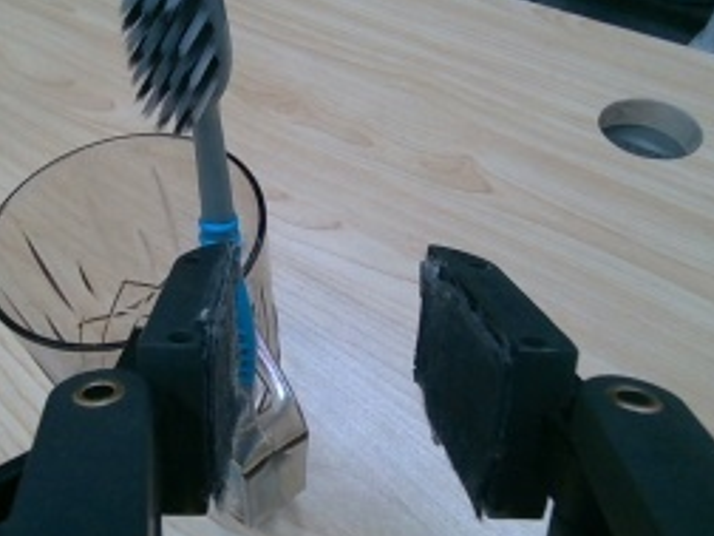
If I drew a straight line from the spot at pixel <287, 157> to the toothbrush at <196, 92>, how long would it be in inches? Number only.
9.4
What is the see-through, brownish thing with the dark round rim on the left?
A transparent cup
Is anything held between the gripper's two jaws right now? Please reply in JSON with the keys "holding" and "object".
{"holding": false, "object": null}
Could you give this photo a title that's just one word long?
Reaching
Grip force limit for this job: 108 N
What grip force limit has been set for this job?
108 N
